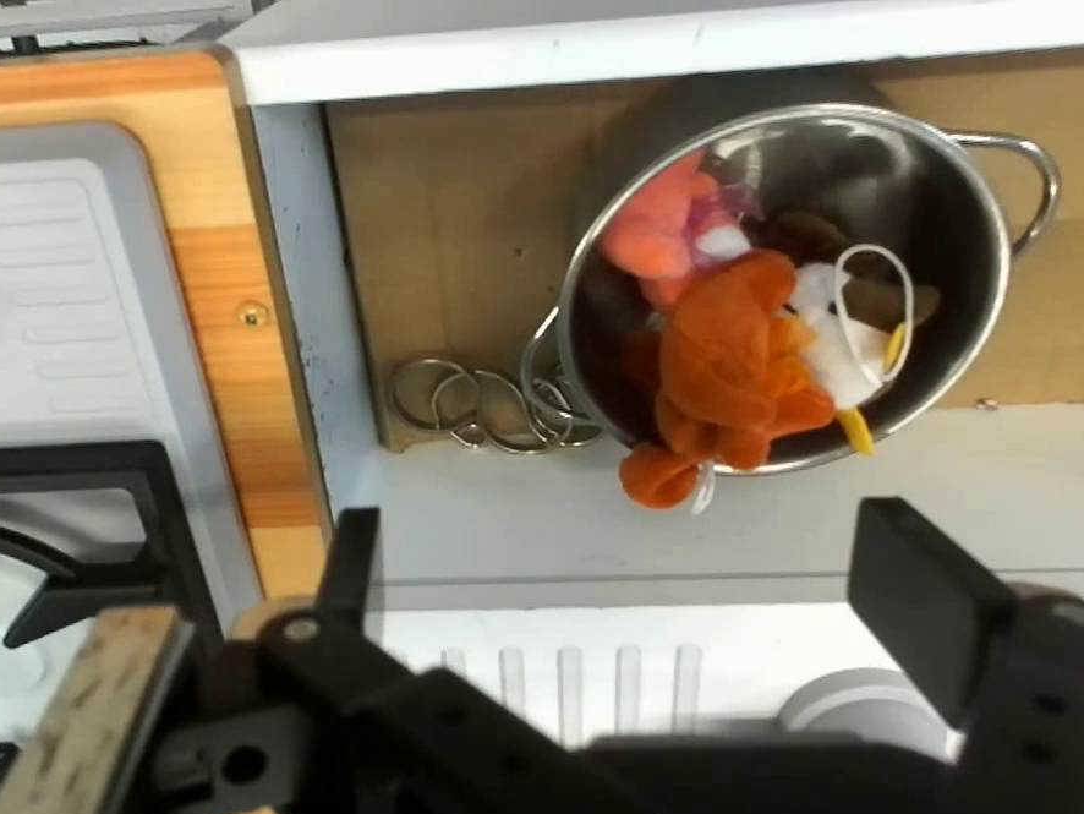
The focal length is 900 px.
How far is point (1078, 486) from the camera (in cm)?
29.6
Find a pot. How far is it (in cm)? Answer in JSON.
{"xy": [838, 157], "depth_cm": 23.5}
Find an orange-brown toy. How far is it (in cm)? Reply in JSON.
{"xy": [740, 395], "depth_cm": 24.7}
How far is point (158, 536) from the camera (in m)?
0.231
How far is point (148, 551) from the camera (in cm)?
23.4
